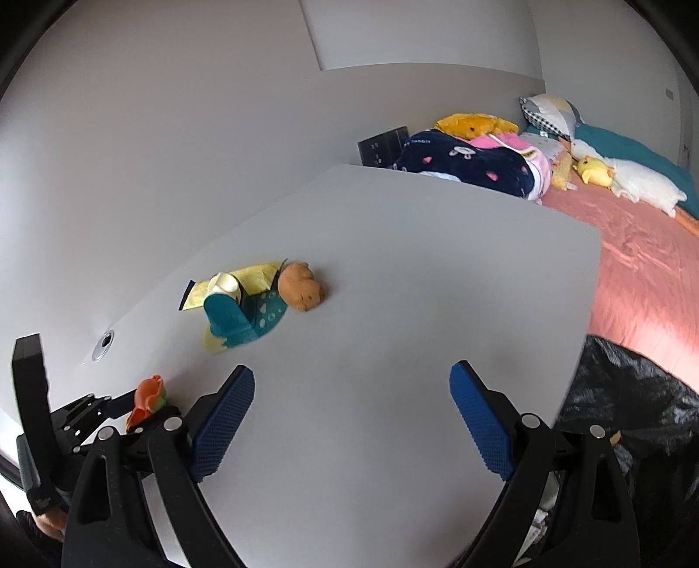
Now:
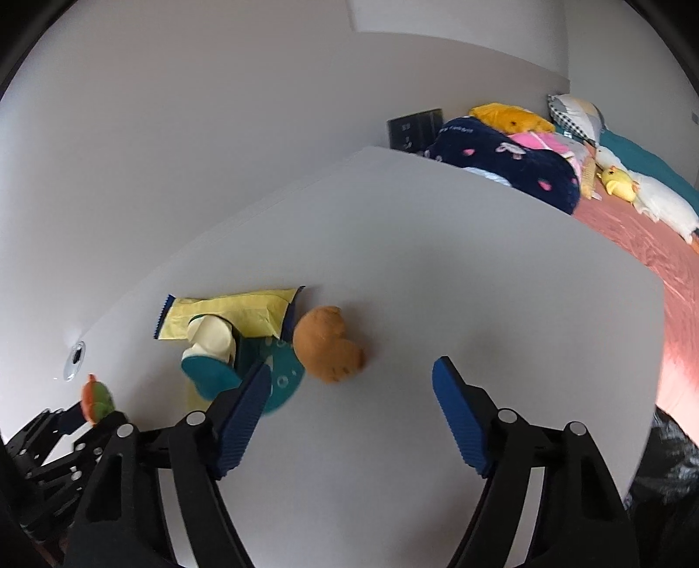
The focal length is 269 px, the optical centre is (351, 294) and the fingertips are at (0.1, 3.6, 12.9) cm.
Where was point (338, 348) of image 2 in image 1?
[305, 284]
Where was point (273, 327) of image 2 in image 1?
[266, 283]
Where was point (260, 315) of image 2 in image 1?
[257, 276]
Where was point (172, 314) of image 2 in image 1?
[194, 291]
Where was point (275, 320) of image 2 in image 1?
[267, 278]
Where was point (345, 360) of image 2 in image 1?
[310, 291]
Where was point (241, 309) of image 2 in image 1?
[245, 274]
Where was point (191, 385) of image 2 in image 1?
[208, 327]
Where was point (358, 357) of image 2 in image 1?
[319, 289]
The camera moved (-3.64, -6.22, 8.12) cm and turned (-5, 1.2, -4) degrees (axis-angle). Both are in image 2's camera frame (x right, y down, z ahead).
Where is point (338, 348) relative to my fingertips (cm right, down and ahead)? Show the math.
Match in image 1: (305, 284)
Lens distortion: small
Without the rotation = (305, 284) rotated by (5, -1.2, 4) degrees = (300, 257)
Parallax in y = 257 - 348 = -91 px
Pixels from centre = 257 - 294 = -37 px
Depth = (focal length × move down - pixels from centre × move ahead) / parallax = (269 × (-6.22) - (-37) × 8.12) / (-91) = (-1673.18 - (-300.44)) / (-91) = -1372.74 / (-91) = 15.1 cm
Right of the camera = (x - centre x) × depth / focal length = (338 - 351) × 15.1 / 269 = -0.7 cm
Down from the camera = (y - centre y) × depth / focal length = (348 - 294) × 15.1 / 269 = 3.0 cm
From the fingertips = (right, down, depth) - fingertips = (-0.7, 3.0, 15.1) - (0.1, 3.6, 12.9) = (-0.8, -0.6, 2.2) cm
Is that point where the fingertips would close? no
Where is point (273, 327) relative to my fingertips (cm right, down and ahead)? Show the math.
Match in image 1: (266, 283)
Lens distortion: small
Without the rotation = (266, 283) rotated by (5, -1.2, 4) degrees = (261, 253)
Parallax in y = 253 - 327 = -74 px
Pixels from centre = 253 - 294 = -41 px
Depth = (focal length × move down - pixels from centre × move ahead) / parallax = (269 × (-6.22) - (-41) × 8.12) / (-74) = (-1673.18 - (-332.92)) / (-74) = -1340.26 / (-74) = 18.1 cm
Right of the camera ≈ -5.4 cm
Down from the camera ≈ 2.3 cm
From the fingertips = (right, down, depth) - fingertips = (-5.4, 2.3, 18.1) - (0.1, 3.6, 12.9) = (-5.5, -1.3, 5.2) cm
Is that point where the fingertips would close? no
